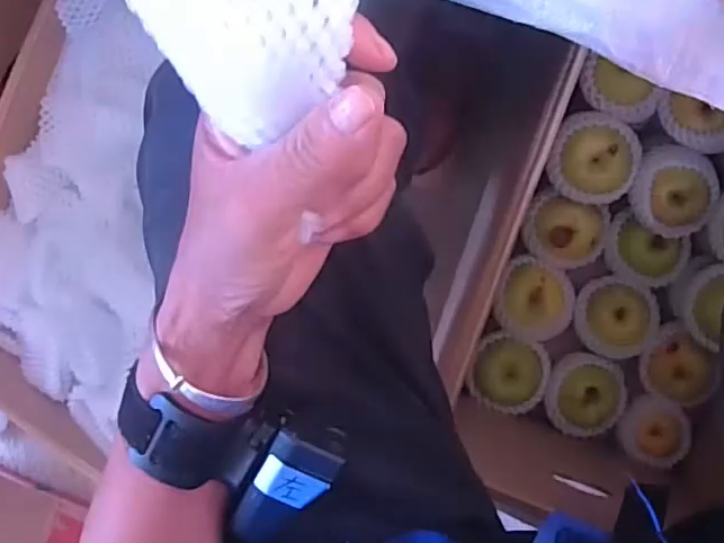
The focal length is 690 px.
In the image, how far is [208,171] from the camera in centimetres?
22.6

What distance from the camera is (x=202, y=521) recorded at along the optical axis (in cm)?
28.6

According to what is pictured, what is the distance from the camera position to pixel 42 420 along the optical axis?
58.2cm

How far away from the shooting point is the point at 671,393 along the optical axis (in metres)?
0.61

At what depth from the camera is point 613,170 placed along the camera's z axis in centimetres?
58.6

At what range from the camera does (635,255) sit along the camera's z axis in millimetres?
652

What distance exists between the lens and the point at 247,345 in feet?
0.89

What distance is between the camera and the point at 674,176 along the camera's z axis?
1.879 feet

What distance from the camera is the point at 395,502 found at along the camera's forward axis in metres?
0.32
